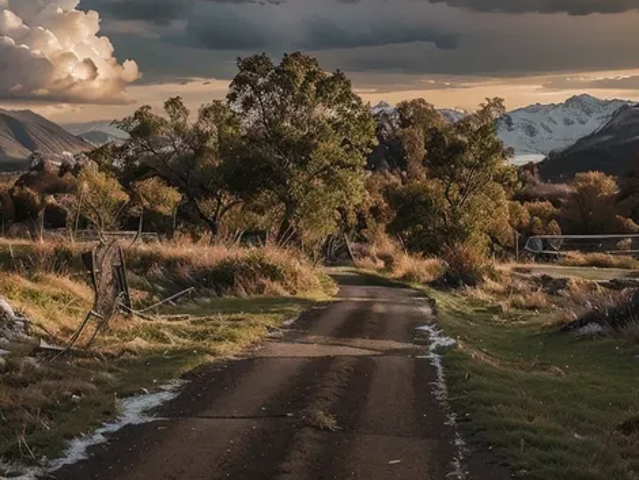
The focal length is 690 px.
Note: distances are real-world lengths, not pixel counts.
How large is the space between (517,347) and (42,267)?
14.1m

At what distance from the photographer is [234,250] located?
3007 cm

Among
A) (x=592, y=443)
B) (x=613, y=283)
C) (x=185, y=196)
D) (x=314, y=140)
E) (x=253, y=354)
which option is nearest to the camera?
(x=592, y=443)

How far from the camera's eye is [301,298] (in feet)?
86.9

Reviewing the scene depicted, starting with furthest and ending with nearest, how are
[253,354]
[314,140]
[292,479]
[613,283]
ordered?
[314,140] > [613,283] > [253,354] > [292,479]

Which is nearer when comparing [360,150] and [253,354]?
[253,354]

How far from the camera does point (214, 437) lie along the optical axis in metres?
8.77

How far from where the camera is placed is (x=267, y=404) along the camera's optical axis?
10520 mm

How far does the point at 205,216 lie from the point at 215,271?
23.9 metres

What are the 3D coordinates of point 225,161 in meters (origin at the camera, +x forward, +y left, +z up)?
(43.05, 5.89, 4.90)

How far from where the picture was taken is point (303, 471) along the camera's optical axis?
758cm

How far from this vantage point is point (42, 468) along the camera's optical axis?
761cm

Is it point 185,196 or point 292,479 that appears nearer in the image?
point 292,479

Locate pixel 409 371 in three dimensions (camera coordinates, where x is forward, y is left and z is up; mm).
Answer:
(13586, -1757, -2570)

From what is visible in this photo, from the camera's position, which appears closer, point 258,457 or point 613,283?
point 258,457

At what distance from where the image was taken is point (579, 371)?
14.4 metres

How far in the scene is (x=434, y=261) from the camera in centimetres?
4304

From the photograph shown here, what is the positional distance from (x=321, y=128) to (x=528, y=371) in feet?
86.2

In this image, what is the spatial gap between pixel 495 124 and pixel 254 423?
149 ft

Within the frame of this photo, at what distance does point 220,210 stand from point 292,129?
1245 cm

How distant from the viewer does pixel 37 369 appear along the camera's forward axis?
37.9 feet

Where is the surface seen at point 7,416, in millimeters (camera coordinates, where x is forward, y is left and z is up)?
(9144, 4157, -2353)

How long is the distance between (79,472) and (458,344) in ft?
34.8
